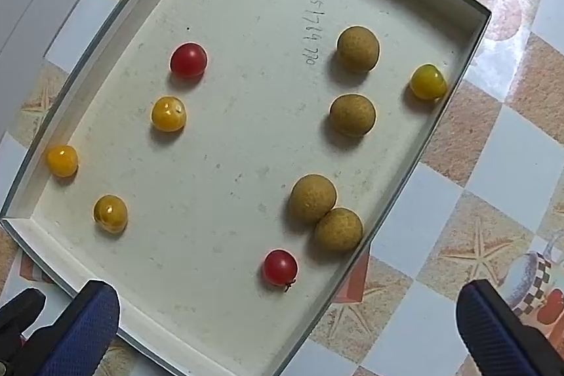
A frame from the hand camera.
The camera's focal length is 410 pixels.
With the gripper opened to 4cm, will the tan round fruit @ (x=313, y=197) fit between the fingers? Yes
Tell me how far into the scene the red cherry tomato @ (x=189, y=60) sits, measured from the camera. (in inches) About 9.5in
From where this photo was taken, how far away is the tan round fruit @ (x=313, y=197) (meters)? About 0.224m
